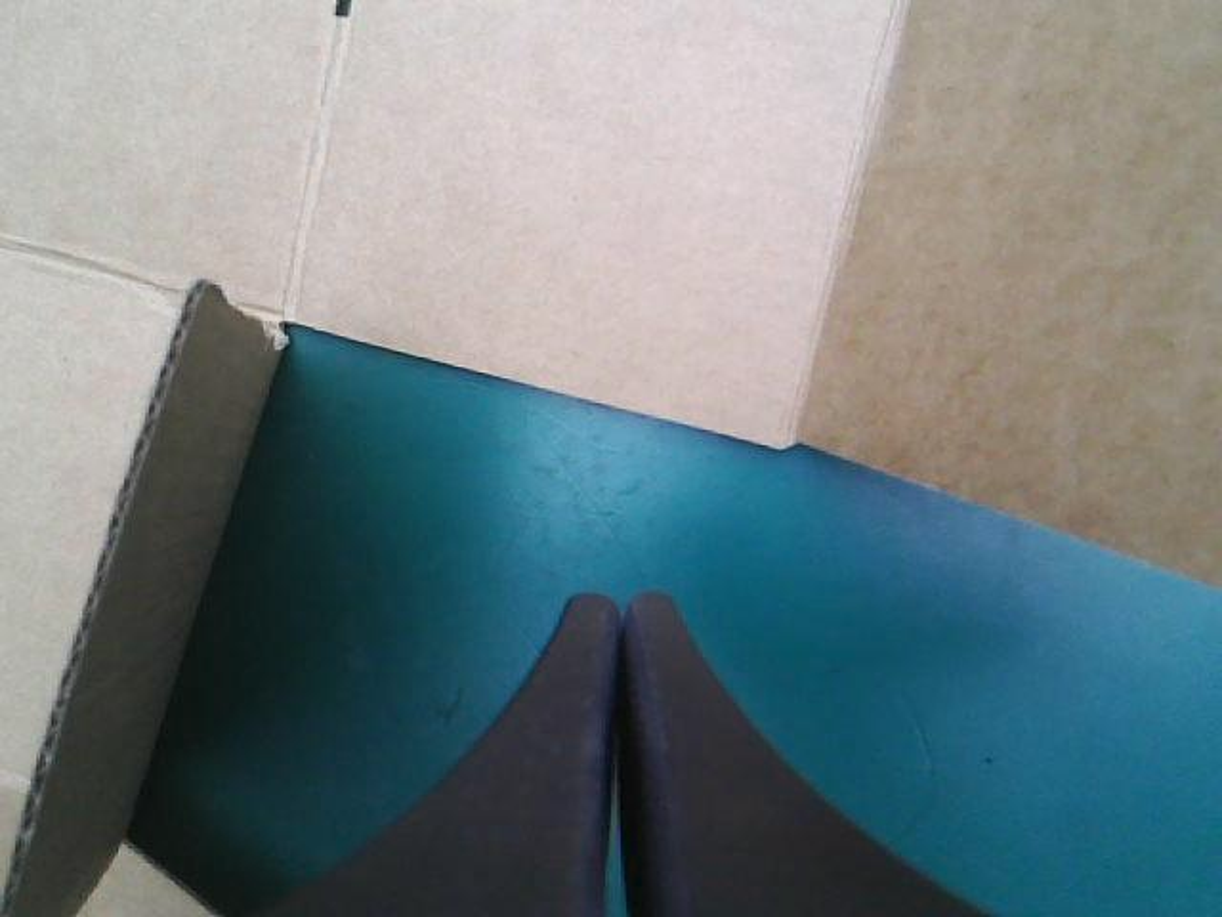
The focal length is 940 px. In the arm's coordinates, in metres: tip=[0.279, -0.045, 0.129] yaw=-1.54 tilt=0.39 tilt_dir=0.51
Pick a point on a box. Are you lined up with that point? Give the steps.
Box: at (1032, 247)
Where the gripper would land: (668, 583)
Gap right in the picture ≈ 0.053 m
Gap up in the picture ≈ 0.056 m
Picture right, in the arm's axes = (cos(yaw), sin(yaw)) = (cos(-1.54), sin(-1.54)) = (0.031, -1.000)
Picture up, in the arm's axes = (-sin(yaw), cos(yaw)) = (1.000, 0.031)
Move = gap right × picture right + gap up × picture up = 0.053 × (0.031, -1.000) + 0.056 × (1.000, 0.031) = (0.058, -0.051) m
Target = tip + move = (0.279, -0.045) + (0.058, -0.051) = (0.337, -0.096) m
Length of the move = √(0.058² + (-0.051)²) = 0.077 m
Lined up (within 0.02 m)? 0.077 ≥ 0.02, so no
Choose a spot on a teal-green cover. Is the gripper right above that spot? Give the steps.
Teal-green cover: at (478, 497)
Where the gripper would land: (668, 583)
Gap right in the picture ≈ -0.038 m
Gap up in the picture ≈ 0.015 m
Picture right, in the arm's axes = (cos(yaw), sin(yaw)) = (cos(-1.54), sin(-1.54)) = (0.031, -1.000)
Picture up, in the arm's axes = (-sin(yaw), cos(yaw)) = (1.000, 0.031)
Move = gap right × picture right + gap up × picture up = -0.038 × (0.031, -1.000) + 0.015 × (1.000, 0.031) = (0.014, 0.038) m
Target = tip + move = (0.279, -0.045) + (0.014, 0.038) = (0.293, -0.007) m
Length of the move = √(0.014² + 0.038²) = 0.040 m
Lined up (within 0.02 m)? 0.040 ≥ 0.02, so no
